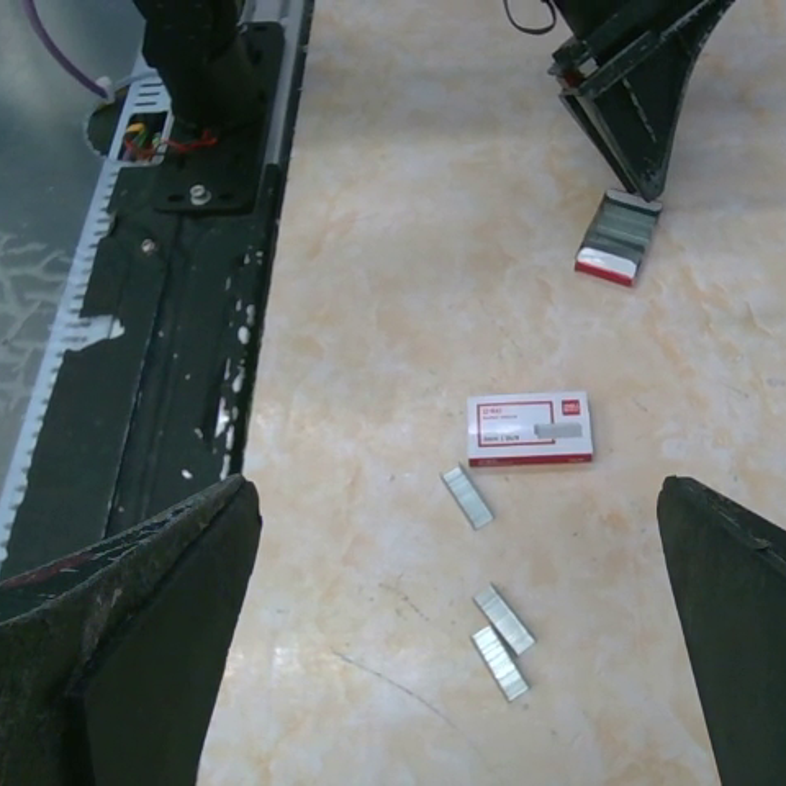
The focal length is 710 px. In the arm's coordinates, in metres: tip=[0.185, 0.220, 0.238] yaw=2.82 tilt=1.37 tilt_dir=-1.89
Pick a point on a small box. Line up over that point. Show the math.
Small box: pixel (529, 426)
Going straight down, the gripper lands at: (474, 660)
Gap right in the image ~ 0.031 m
Gap up in the image ~ 0.122 m
Image right, in the arm's axes = (cos(yaw), sin(yaw)) = (cos(2.82), sin(2.82)) = (-0.949, 0.316)
Image up, in the arm's axes = (-sin(yaw), cos(yaw)) = (-0.316, -0.949)
Move = gap right * image right + gap up * image up = 0.031 * (-0.949, 0.316) + 0.122 * (-0.316, -0.949) = (-0.068, -0.106) m
Target = tip + move = (0.185, 0.220) + (-0.068, -0.106) = (0.117, 0.114) m
Length of the move = sqrt((-0.068)**2 + (-0.106)**2) = 0.126 m
Lined up before the move (within 0.02 m)? 0.126 >= 0.02, so no
